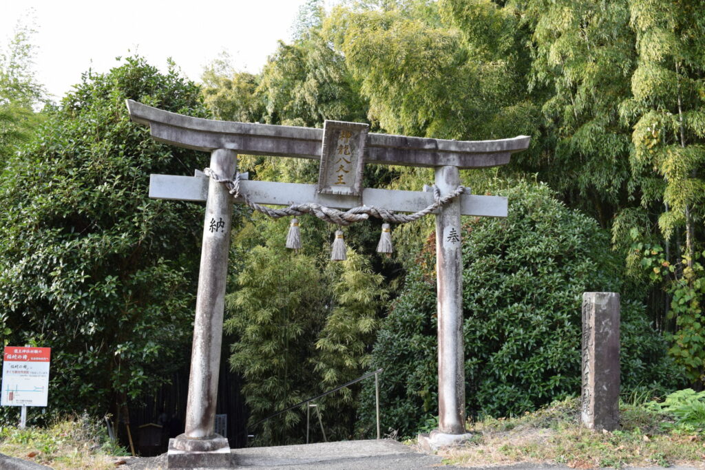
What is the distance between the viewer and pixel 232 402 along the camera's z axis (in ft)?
36.8

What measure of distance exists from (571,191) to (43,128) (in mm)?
6757

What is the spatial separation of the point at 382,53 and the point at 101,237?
13.3ft

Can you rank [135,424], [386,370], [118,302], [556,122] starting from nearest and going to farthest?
[118,302]
[386,370]
[556,122]
[135,424]

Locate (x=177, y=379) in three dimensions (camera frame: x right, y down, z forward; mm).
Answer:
(-3364, 2787, 11156)

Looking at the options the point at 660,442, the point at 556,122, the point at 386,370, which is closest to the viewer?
the point at 660,442

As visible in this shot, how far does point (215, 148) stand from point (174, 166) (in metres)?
1.74

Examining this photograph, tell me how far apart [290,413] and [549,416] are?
4.87 metres

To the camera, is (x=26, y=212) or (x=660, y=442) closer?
(x=660, y=442)

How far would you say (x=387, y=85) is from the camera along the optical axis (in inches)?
300

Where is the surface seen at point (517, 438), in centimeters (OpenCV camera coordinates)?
(136, 168, 478)

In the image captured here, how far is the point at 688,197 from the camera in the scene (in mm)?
6414

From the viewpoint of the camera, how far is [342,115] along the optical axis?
978 cm

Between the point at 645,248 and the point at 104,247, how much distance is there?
6.17m

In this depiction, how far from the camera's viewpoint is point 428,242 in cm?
760

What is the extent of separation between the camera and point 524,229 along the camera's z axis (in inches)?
259

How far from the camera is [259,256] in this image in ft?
31.0

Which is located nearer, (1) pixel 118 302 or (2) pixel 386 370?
(1) pixel 118 302

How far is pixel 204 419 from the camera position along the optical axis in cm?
454

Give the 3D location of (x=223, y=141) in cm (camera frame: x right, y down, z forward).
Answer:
(-108, -78, 484)

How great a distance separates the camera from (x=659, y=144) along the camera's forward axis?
6750 mm

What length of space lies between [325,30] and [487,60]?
2.76 m

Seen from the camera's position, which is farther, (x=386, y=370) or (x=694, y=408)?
(x=386, y=370)
